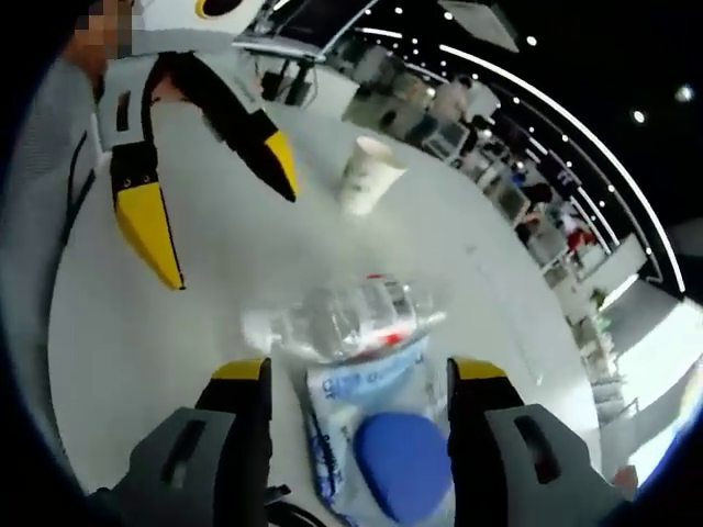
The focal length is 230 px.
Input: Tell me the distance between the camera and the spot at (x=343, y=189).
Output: The spot at (x=343, y=189) sits about 281 millimeters away.
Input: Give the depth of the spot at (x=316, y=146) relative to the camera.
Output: That's 375 millimeters.
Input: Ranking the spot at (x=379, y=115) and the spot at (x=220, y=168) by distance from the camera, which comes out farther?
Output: I'd go with the spot at (x=379, y=115).
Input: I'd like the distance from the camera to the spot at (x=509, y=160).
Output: I'd say 2725 millimeters.
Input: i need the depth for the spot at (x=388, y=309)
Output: 151 millimeters.
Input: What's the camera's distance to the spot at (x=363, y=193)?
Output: 273 millimeters, roughly.
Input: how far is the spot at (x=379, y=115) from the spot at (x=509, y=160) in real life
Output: I get 2731 millimeters.
